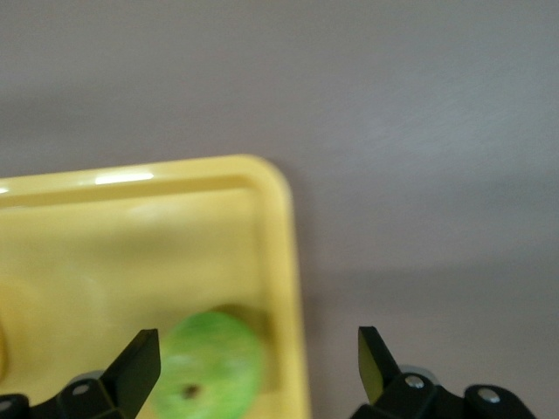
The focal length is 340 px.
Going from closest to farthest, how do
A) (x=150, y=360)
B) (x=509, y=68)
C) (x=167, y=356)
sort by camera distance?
(x=150, y=360), (x=167, y=356), (x=509, y=68)

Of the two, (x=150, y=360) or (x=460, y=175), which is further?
(x=460, y=175)

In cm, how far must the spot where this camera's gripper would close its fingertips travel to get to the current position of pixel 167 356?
9.5

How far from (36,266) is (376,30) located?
1.122 ft

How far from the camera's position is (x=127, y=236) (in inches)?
11.08

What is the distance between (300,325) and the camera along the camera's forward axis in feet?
0.92

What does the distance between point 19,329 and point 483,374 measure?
395mm

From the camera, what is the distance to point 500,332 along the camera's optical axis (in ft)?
0.89

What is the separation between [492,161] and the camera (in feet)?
0.86

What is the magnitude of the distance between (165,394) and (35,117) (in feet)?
0.81

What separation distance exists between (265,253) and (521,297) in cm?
20.9

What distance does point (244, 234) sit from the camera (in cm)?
27.5

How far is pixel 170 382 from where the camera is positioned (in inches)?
8.59

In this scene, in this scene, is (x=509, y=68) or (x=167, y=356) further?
(x=509, y=68)

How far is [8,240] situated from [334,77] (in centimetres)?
30.7

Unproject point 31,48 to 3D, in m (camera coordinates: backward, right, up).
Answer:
(-0.279, -0.208, 0.135)

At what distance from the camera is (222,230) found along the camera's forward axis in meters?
0.28

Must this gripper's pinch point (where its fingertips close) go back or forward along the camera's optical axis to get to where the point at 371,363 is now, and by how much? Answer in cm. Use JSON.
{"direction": "back", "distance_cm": 3.9}

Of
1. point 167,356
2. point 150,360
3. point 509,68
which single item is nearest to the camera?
point 150,360

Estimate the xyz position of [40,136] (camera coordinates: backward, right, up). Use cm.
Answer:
(-28.3, -20.4, 6.3)

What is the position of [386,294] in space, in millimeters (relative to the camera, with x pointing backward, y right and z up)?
(-274, 85, -68)

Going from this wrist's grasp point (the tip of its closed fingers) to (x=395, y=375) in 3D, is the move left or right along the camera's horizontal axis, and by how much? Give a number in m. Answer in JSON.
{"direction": "right", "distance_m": 0.049}

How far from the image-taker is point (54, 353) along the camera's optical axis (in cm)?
29.2

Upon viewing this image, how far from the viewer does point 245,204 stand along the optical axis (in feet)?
0.90

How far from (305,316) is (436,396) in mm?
186

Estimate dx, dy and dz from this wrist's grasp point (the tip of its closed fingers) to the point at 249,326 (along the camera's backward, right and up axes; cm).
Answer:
(-11.5, -1.6, -3.6)

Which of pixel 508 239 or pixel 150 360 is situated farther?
pixel 508 239
